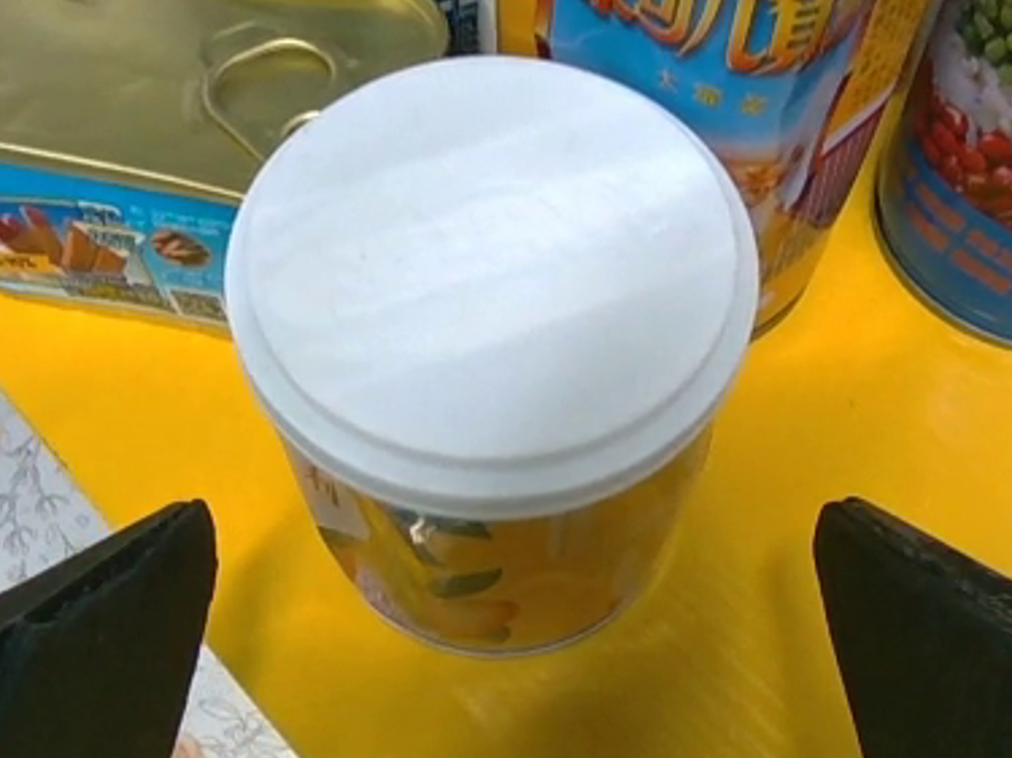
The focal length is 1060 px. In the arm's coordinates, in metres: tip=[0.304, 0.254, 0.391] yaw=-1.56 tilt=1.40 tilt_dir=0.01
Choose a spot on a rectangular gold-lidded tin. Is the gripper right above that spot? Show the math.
Rectangular gold-lidded tin: pixel (111, 52)
Spot straight below the gripper: (517, 518)
Error right in the image ~ -0.069 m
Error up in the image ~ 0.079 m
Image right, in the arm's axes = (cos(yaw), sin(yaw)) = (cos(-1.56), sin(-1.56)) = (0.011, -1.000)
Image up, in the arm's axes = (-sin(yaw), cos(yaw)) = (1.000, 0.011)
Move = error right * image right + error up * image up = -0.069 * (0.011, -1.000) + 0.079 * (1.000, 0.011) = (0.078, 0.070) m
Target = tip + move = (0.304, 0.254) + (0.078, 0.070) = (0.382, 0.324) m
Length of the move = sqrt(0.078**2 + 0.070**2) = 0.105 m
Lined up (within 0.02 m)? 0.105 >= 0.02, so no
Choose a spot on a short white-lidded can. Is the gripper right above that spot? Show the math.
Short white-lidded can: pixel (492, 281)
Spot straight below the gripper: (517, 518)
Error right in the image ~ -0.003 m
Error up in the image ~ 0.014 m
Image right, in the arm's axes = (cos(yaw), sin(yaw)) = (cos(-1.56), sin(-1.56)) = (0.011, -1.000)
Image up, in the arm's axes = (-sin(yaw), cos(yaw)) = (1.000, 0.011)
Move = error right * image right + error up * image up = -0.003 * (0.011, -1.000) + 0.014 * (1.000, 0.011) = (0.014, 0.003) m
Target = tip + move = (0.304, 0.254) + (0.014, 0.003) = (0.318, 0.257) m
Length of the move = sqrt(0.014**2 + 0.003**2) = 0.014 m
Lined up (within 0.02 m)? 0.014 < 0.02, so yes
